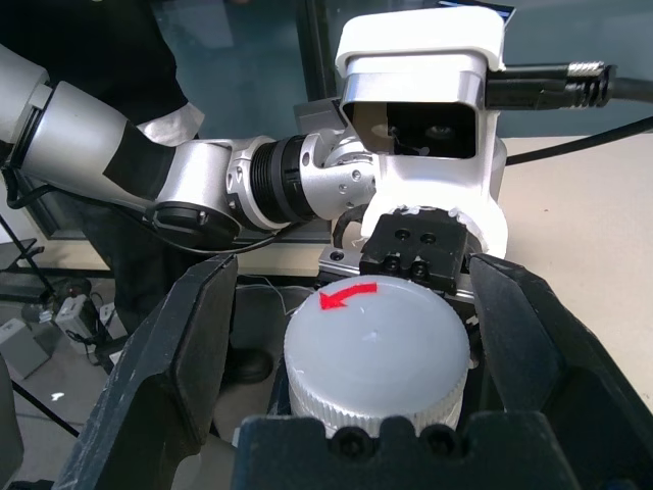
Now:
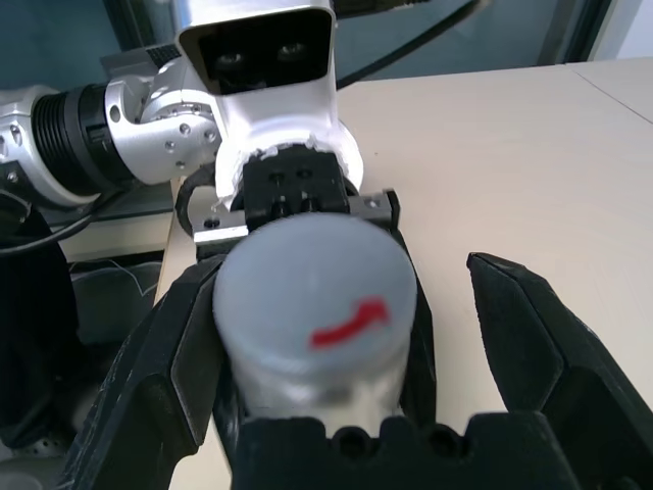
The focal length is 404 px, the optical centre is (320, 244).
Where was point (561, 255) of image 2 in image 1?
out of view
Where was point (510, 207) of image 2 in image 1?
out of view
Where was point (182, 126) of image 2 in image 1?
[354, 172]
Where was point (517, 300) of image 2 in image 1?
on the gripper
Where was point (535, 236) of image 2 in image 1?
out of view
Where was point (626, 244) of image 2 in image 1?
out of view
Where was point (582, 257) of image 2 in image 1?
out of view
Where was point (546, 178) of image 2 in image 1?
out of view
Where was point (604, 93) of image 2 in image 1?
out of view
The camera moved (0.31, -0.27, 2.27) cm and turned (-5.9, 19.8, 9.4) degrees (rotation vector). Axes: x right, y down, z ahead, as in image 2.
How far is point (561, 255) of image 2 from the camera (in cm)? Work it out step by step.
Match in image 1: out of view, so can't triangulate
Depth by eye ≈ 34.2 cm
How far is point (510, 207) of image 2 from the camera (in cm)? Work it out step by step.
Match in image 1: out of view, so can't triangulate
Depth by eye ≈ 39.2 cm
